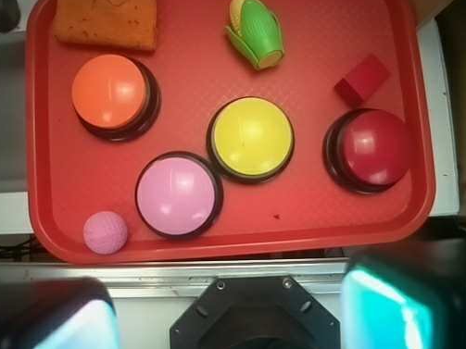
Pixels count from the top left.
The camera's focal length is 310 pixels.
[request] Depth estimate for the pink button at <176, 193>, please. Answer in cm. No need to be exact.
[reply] 27 centimeters, roughly.
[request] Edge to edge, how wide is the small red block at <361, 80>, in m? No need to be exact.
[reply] About 0.03 meters.
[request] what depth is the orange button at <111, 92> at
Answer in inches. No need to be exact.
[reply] It's roughly 11 inches from the lens.
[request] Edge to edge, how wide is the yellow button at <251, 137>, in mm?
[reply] My estimate is 81 millimeters.
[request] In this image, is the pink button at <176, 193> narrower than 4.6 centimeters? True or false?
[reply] False.
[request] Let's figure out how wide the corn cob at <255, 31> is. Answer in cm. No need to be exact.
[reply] I'd say 5 centimeters.
